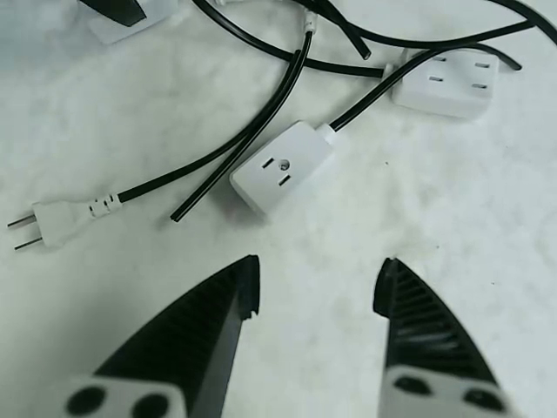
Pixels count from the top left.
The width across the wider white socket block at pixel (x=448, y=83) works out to 4.2 centimeters.
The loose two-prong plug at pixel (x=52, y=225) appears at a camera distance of 19.5 centimeters.
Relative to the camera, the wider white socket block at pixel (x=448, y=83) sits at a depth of 19.9 centimeters.
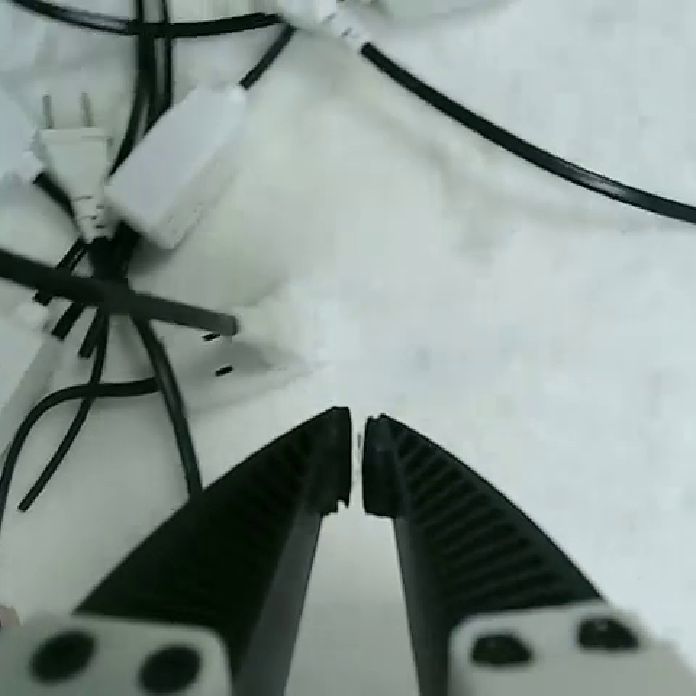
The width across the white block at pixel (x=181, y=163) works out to 3.0 centimeters.
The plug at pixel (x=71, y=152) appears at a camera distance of 22.6 centimeters.
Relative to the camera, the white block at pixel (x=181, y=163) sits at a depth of 20.2 centimeters.
